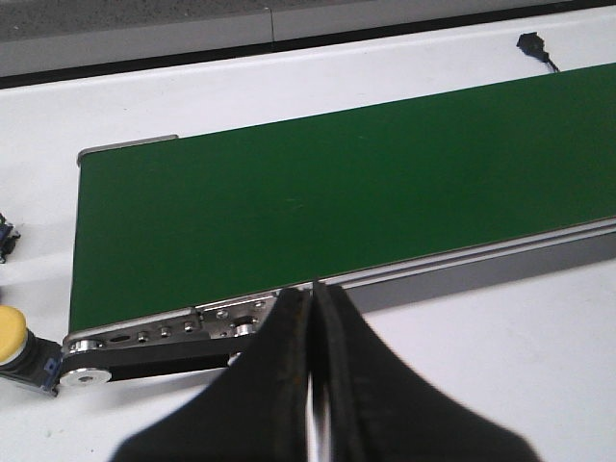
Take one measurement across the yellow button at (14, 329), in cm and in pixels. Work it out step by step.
Real size ≈ 3.0 cm
Endpoints: (14, 308), (14, 359)
Size in the image = 359 - 308 = 51 px
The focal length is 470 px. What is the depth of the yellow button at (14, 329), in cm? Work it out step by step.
Distance = focal length × real size / size in the image = 470 × 3.0 / 51 = 27.6 cm
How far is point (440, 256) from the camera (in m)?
0.320
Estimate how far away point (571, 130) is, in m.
0.381
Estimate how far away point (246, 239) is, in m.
0.327
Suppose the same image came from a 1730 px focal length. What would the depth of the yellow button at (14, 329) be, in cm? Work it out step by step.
Distance = focal length × real size / size in the image = 1730 × 3.0 / 51 = 101.8 cm
